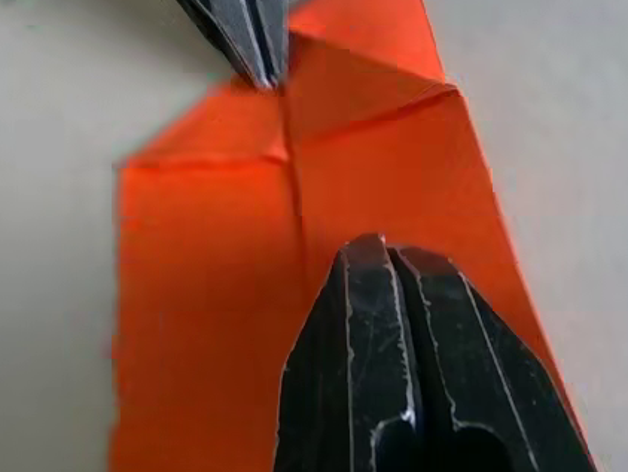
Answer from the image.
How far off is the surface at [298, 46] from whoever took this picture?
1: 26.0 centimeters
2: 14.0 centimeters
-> 2
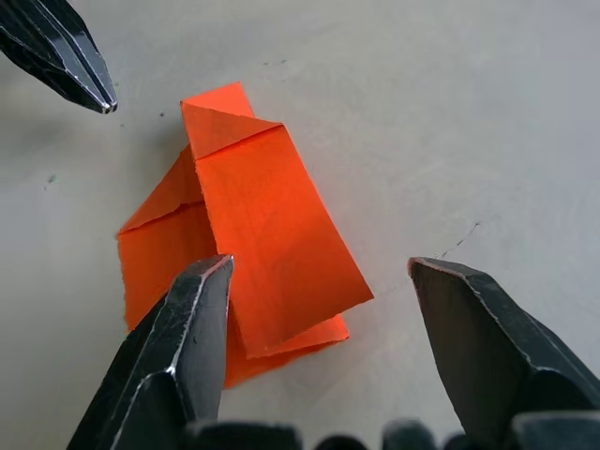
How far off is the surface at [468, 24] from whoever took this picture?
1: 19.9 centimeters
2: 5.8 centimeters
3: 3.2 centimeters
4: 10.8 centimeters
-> 1
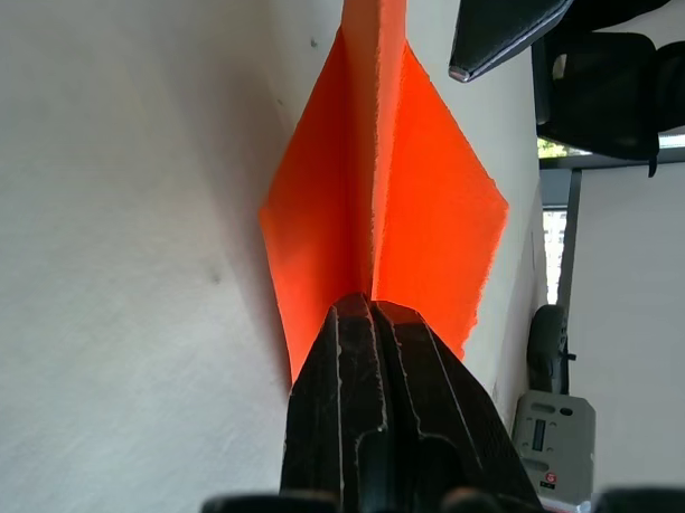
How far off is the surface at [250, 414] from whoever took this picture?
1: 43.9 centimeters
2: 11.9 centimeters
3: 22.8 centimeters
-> 2
